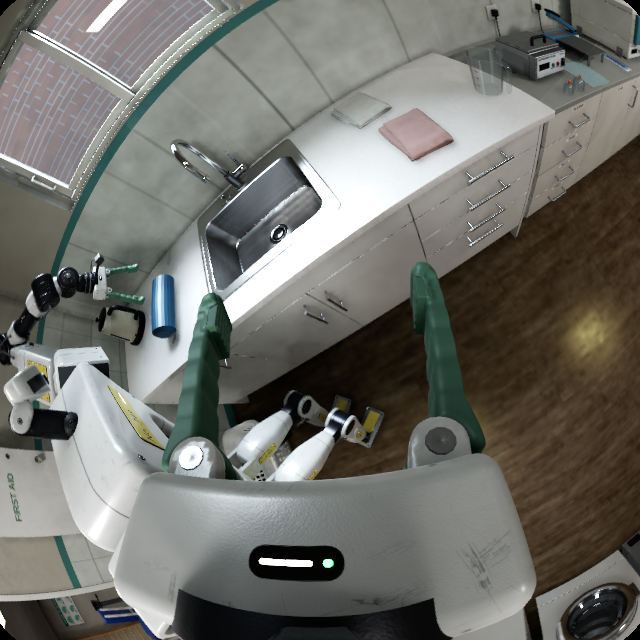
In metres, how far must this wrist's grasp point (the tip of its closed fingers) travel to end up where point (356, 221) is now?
0.537

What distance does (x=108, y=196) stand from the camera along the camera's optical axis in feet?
2.445

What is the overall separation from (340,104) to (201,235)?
765mm

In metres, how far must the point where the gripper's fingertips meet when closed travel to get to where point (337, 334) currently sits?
1.168

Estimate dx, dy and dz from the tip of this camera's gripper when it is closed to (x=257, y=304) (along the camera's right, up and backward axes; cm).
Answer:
(-17.9, 2.9, -58.1)

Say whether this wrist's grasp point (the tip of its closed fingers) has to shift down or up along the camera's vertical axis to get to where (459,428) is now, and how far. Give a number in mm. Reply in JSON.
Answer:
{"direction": "down", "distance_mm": 47}

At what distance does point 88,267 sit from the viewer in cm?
94.5

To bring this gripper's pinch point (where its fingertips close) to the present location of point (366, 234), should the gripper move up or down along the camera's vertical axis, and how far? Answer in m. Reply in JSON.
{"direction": "up", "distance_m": 0.232}

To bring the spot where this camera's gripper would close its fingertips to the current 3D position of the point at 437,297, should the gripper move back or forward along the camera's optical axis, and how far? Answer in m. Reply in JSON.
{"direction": "back", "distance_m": 0.044}

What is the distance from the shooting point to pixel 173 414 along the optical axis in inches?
56.54

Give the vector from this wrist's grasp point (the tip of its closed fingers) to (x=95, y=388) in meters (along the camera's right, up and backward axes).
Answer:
(-0.392, -0.136, -0.163)

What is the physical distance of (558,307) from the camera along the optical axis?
101.4 cm

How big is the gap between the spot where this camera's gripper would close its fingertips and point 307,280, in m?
0.660

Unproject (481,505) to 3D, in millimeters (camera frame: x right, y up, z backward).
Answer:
(34, -39, -39)

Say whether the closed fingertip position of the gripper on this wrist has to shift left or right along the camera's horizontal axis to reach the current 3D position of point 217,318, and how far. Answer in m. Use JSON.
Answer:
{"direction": "left", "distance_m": 0.058}

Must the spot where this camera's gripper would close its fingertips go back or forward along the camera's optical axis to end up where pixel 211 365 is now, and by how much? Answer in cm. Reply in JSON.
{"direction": "back", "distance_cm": 4.8}

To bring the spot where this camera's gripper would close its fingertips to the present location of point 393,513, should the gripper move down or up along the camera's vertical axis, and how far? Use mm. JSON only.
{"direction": "down", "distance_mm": 55}

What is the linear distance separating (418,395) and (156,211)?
155.2cm

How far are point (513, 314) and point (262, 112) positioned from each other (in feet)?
4.883

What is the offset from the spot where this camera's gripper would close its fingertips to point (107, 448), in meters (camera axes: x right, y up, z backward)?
(-0.271, -0.181, -0.061)
